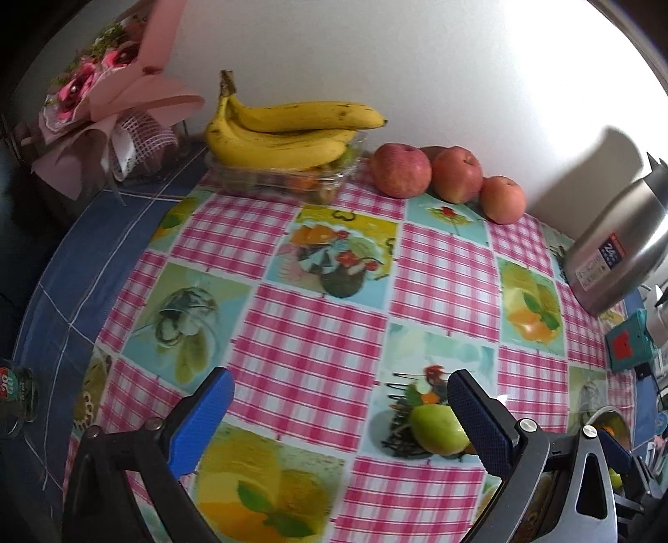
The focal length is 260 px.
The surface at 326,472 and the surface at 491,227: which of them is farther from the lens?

The surface at 491,227.

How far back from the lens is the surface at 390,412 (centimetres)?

About 19.2cm.

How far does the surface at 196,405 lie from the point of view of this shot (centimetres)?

About 7.7cm.

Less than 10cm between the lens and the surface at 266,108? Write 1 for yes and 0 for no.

0

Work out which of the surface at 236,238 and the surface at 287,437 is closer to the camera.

The surface at 287,437.

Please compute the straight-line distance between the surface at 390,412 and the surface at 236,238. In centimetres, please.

About 22.9cm.

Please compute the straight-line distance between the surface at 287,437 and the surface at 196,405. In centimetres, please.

About 12.3cm.

